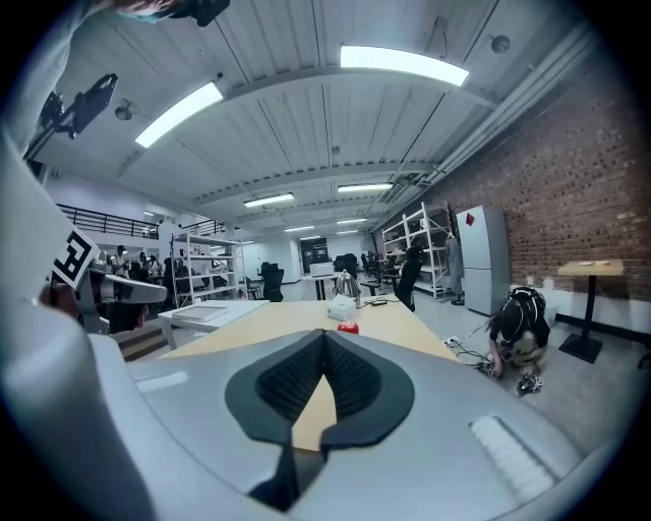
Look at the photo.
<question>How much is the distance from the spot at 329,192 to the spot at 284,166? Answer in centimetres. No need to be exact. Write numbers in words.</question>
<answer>one hundred fifty-eight centimetres</answer>
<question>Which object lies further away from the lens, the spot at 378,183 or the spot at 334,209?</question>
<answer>the spot at 334,209</answer>
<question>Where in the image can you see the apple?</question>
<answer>348,326</answer>
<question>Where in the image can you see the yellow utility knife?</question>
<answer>yellow utility knife not visible</answer>
